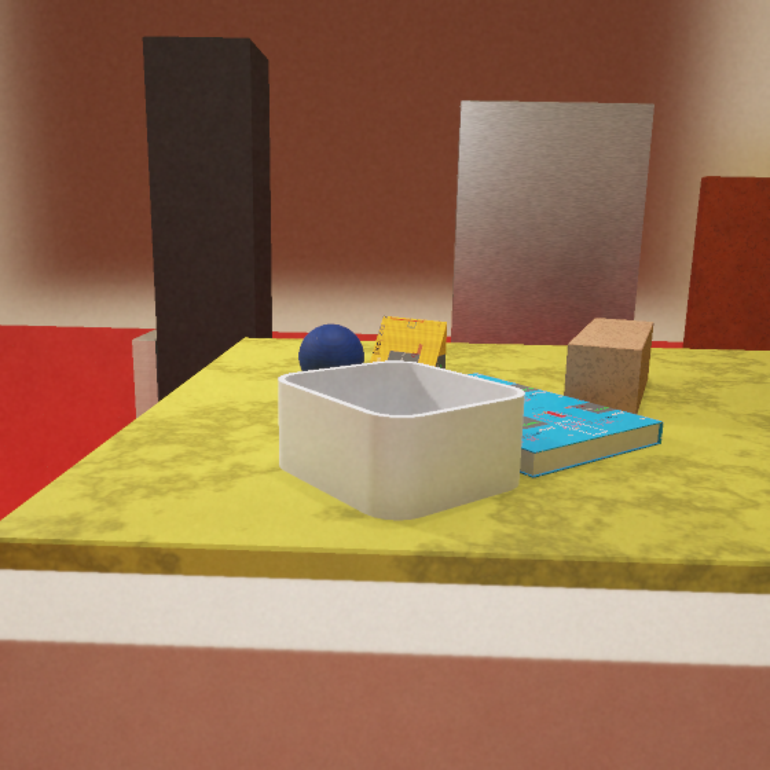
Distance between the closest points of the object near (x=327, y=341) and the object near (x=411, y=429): 0.143 metres
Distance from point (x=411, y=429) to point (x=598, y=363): 0.299 metres
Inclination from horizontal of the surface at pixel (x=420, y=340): 61°
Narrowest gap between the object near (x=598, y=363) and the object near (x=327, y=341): 0.200 metres
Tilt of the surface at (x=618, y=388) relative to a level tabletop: 90°
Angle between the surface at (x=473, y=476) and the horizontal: 90°
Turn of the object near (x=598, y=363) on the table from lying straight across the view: 68°
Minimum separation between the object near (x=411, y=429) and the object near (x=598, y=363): 0.165 metres
